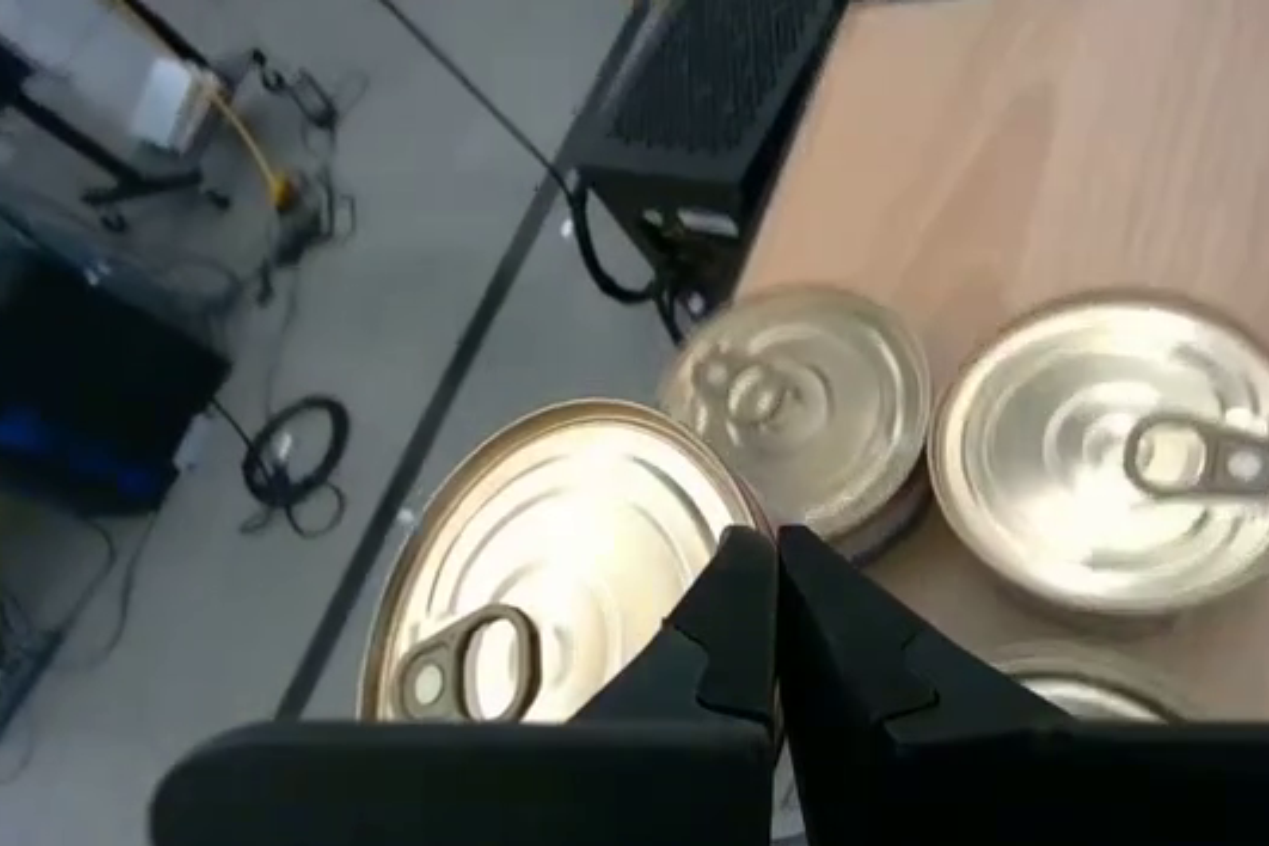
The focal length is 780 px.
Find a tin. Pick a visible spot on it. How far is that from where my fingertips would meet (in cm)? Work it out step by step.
Where the fingertips would meet: at (768, 572), depth: about 11.0 cm
Tin: at (1129, 450), depth: about 18.2 cm
Forward = object depth - fingertip depth = 18.2 - 11.0 = 7.2 cm
Right of the fingertips: about 9.2 cm
Down from the fingertips: about -1.6 cm
Total distance = sqrt(forward^2 + right^2 + down^2) = sqrt(7.2^2 + 9.2^2 + (-1.6)^2) = 11.8 cm
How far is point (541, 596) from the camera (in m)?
0.12
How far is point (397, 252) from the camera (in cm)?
197.3
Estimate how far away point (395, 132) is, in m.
2.23
